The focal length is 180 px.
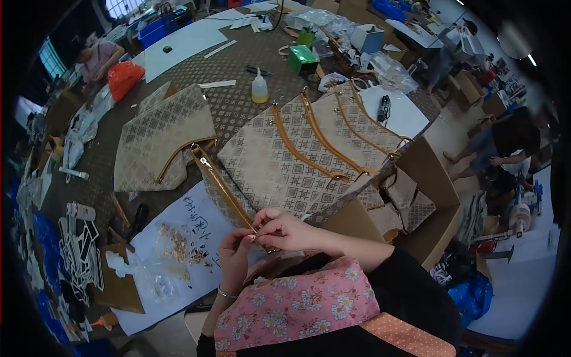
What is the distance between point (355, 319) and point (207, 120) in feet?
2.237

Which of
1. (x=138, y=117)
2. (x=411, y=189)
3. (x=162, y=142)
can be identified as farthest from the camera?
(x=411, y=189)

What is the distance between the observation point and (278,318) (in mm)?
193

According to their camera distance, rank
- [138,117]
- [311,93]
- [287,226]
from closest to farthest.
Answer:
[287,226], [138,117], [311,93]

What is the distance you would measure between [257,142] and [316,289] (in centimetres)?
42.9

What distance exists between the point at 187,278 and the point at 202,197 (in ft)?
0.982

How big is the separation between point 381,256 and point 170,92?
871 mm

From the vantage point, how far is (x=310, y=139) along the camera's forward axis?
50.5 centimetres

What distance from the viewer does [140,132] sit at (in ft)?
1.385

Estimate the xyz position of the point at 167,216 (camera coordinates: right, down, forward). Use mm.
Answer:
(-436, 126, 554)

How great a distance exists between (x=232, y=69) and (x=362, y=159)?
77.3cm

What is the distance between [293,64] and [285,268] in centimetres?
87.6

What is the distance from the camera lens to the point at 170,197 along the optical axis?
0.576m

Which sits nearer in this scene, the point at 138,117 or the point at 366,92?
the point at 138,117

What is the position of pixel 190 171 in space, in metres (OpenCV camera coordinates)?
(-0.358, -0.039, 0.603)

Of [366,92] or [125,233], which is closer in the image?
[125,233]

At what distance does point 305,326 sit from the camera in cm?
17.4

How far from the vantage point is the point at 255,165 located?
52.1cm

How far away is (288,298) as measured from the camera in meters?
0.220

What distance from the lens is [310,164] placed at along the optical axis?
1.597 feet

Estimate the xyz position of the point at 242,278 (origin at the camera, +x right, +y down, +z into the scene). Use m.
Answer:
(-0.090, 0.189, 0.316)

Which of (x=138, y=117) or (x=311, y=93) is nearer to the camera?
(x=138, y=117)

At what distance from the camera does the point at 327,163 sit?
19.20 inches
